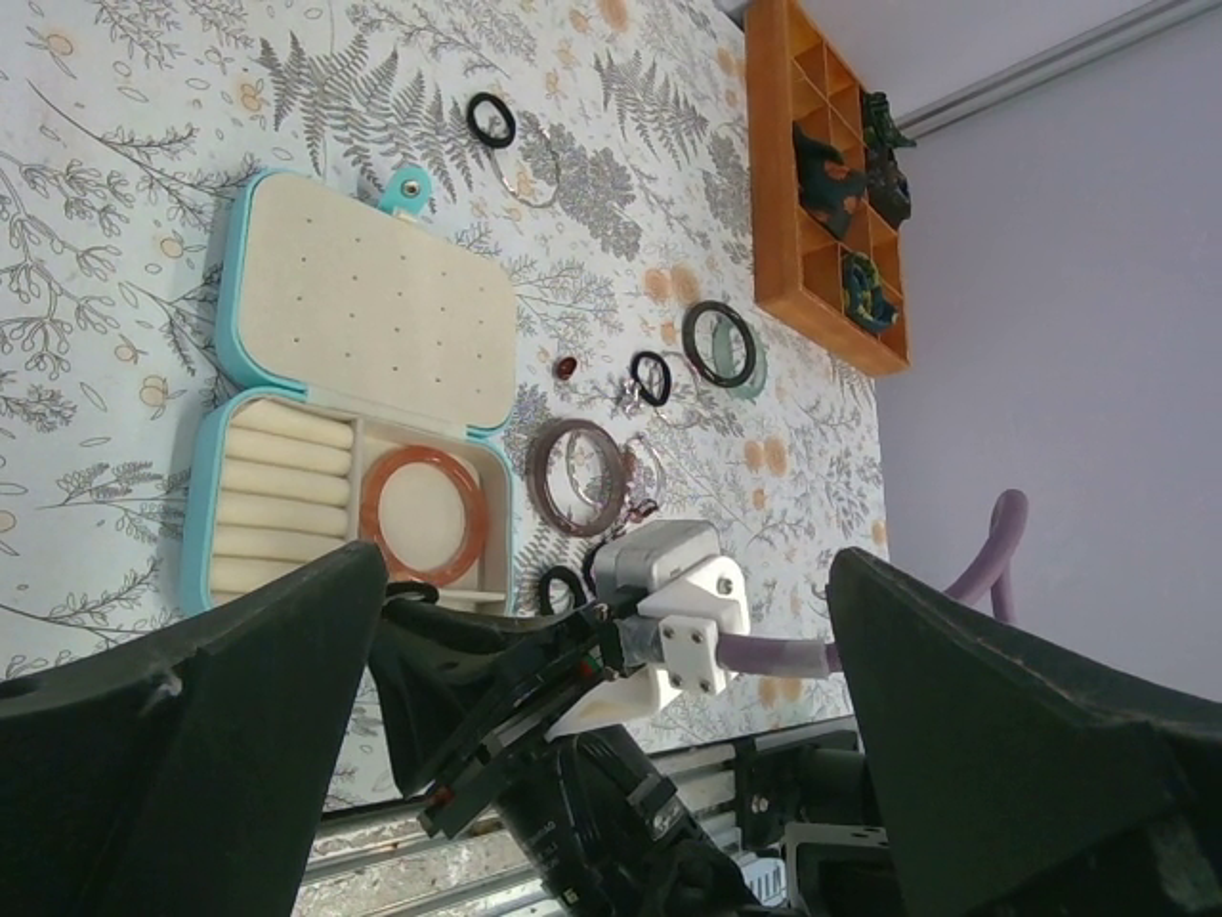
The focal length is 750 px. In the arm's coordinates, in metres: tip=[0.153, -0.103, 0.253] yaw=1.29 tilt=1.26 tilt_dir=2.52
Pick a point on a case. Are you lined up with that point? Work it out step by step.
Case: pixel (358, 319)
Where the gripper would land, going straight down: (184, 608)
Gap right in the picture: about 0.052 m
Gap up in the picture: about 0.141 m
Picture right, in the arm's axes = (cos(yaw), sin(yaw)) = (cos(1.29), sin(1.29)) = (0.277, 0.961)
Picture up, in the arm's axes = (-sin(yaw), cos(yaw)) = (-0.961, 0.277)
Move = gap right * picture right + gap up * picture up = 0.052 * (0.277, 0.961) + 0.141 * (-0.961, 0.277) = (-0.121, 0.089) m
New position = tip + move = (0.153, -0.103) + (-0.121, 0.089) = (0.032, -0.014) m
Distance to move = sqrt((-0.121)^2 + 0.089^2) = 0.150 m
Lined up (within 0.02 m)? 0.150 >= 0.02, so no
